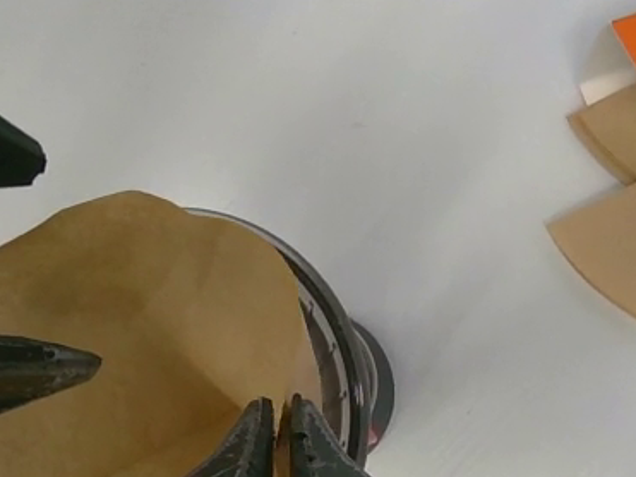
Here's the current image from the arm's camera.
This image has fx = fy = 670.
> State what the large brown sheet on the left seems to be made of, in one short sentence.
It seems to be made of brown paper.
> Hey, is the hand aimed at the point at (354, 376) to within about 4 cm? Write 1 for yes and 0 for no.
1
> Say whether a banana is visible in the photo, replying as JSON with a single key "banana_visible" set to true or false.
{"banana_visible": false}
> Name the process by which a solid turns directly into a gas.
Sublimation
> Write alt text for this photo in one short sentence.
A brown paper-like sheet sits in a round, dark-rimmed object on a white surface, with dark gripper tips at the edges of the view.
